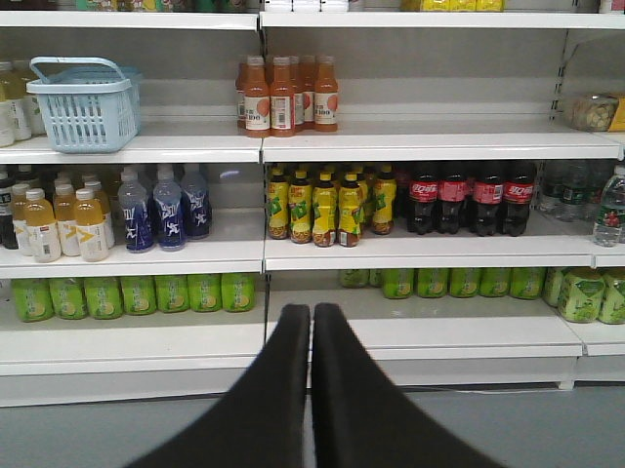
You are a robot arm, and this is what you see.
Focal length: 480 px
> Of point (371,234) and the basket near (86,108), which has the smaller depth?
The basket near (86,108)
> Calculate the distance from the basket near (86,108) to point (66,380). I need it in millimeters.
742 mm
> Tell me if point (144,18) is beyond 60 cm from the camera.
Yes
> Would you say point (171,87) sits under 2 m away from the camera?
Yes
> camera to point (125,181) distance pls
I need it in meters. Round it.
1.24 m
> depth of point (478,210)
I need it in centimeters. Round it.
139 cm
